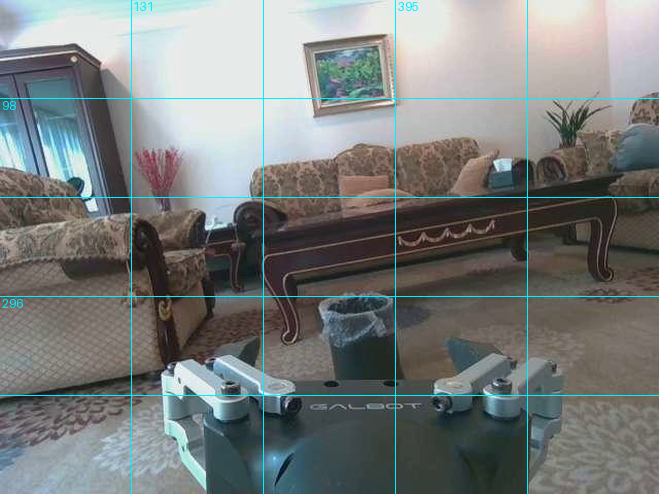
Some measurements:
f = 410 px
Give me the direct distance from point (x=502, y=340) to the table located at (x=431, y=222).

Somewhere around 59 cm.

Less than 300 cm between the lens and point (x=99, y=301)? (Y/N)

Y

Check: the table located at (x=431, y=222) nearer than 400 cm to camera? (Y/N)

Y

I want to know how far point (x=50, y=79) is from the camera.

It's roughly 321 cm from the lens.

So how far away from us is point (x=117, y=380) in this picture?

It's 169 cm away.

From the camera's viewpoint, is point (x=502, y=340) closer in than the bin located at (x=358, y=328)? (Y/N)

N

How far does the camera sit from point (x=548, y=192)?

It's roughly 186 cm from the lens.

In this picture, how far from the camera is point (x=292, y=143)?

Approximately 384 cm.

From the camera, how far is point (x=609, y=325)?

Roughly 146 cm.

